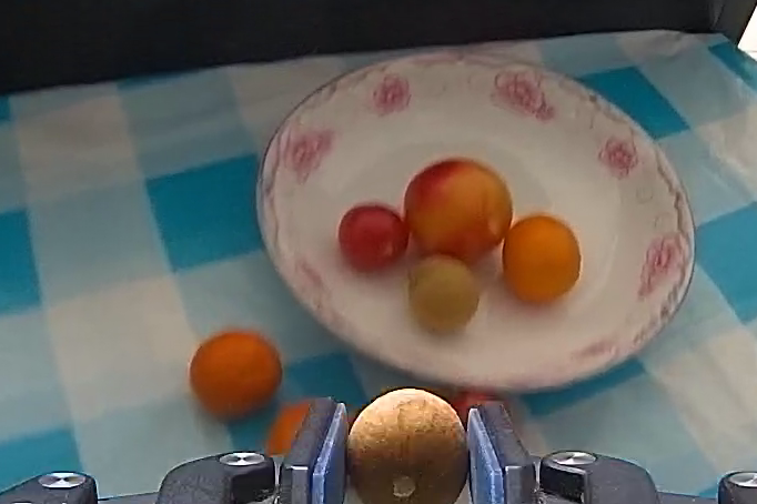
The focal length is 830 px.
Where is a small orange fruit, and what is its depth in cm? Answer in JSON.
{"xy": [541, 258], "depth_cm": 32.4}
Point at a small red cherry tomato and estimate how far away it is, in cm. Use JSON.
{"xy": [373, 237], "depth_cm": 32.7}
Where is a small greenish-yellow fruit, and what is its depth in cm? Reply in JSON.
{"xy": [442, 293], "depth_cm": 31.4}
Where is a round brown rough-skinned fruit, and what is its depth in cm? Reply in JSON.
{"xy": [405, 455], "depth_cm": 13.8}
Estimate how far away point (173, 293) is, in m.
0.33
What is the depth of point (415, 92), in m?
0.39
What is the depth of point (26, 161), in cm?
36.1
